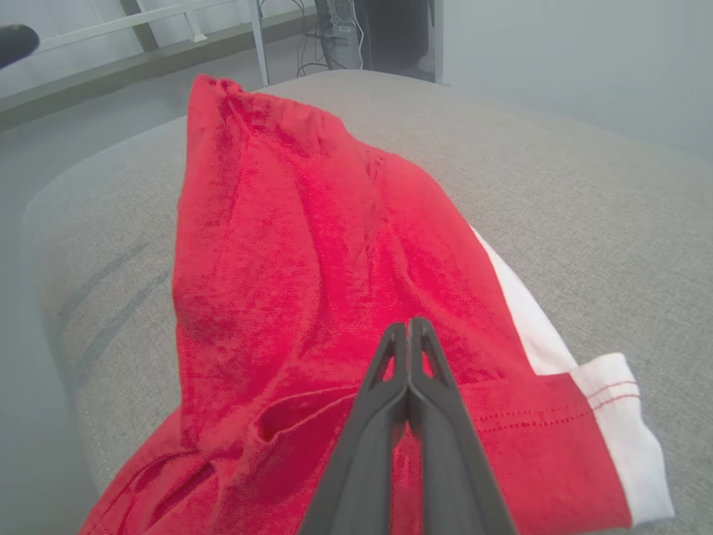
between the surface at column 537, row 511 and the surface at column 467, row 321 which is further from camera
1: the surface at column 467, row 321 2: the surface at column 537, row 511
1

How far is it from the surface at column 411, row 166 over to the surface at column 155, row 91?
1: 493 mm 2: 1356 mm 3: 818 mm 4: 2249 mm
4

is the camera less than 90 mm away from the surface at column 575, row 317
1: No 2: Yes
1

